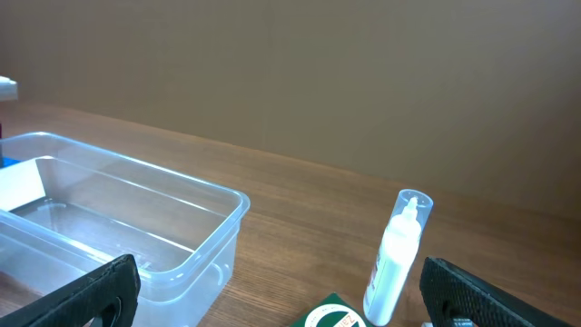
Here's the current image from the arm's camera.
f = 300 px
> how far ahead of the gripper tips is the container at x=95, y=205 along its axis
Something like 26.4 centimetres.
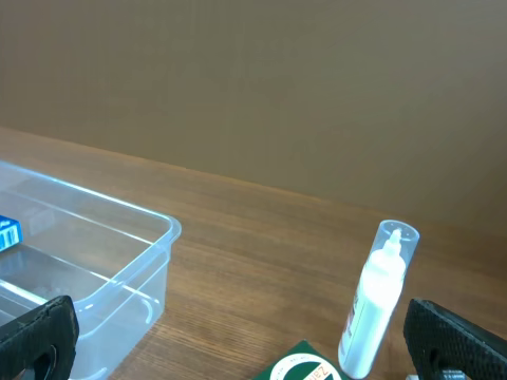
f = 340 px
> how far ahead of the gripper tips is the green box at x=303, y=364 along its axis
Something like 11.7 centimetres.
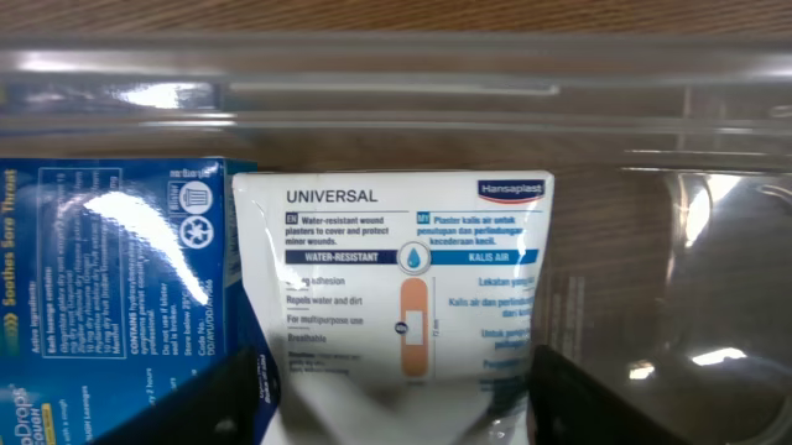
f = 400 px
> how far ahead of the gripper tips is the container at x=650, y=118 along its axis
Something like 6.9 centimetres.
